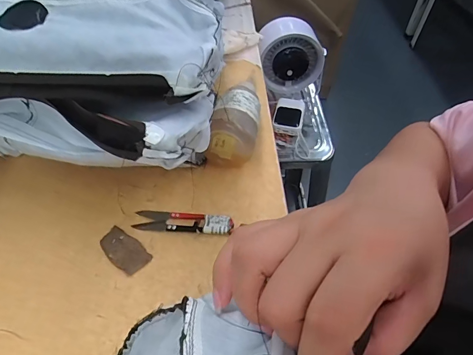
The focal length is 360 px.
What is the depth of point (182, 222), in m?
0.366
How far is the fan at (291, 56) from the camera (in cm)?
80.7
